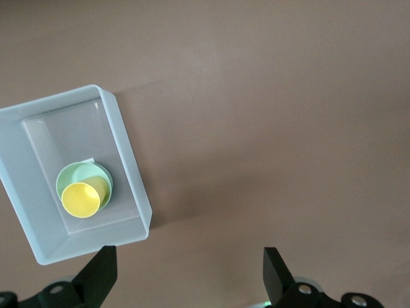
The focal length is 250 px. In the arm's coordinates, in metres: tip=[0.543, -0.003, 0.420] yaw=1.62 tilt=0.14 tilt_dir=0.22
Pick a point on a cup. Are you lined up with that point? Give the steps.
Cup: pixel (81, 199)
Going straight down, the gripper lands at: (198, 141)
Gap right in the image ≈ -0.238 m
Gap up in the image ≈ -0.094 m
Image right, in the arm's axes = (cos(yaw), sin(yaw)) = (cos(1.62), sin(1.62)) = (-0.049, 0.999)
Image up, in the arm's axes = (-sin(yaw), cos(yaw)) = (-0.999, -0.049)
Move = gap right × image right + gap up × image up = -0.238 × (-0.049, 0.999) + (-0.094) × (-0.999, -0.049) = (0.106, -0.233) m
Target = tip + move = (0.543, -0.003) + (0.106, -0.233) = (0.649, -0.236) m
Distance to move = √(0.106² + (-0.233)²) = 0.256 m
Lined up (within 0.02 m)? 0.256 ≥ 0.02, so no
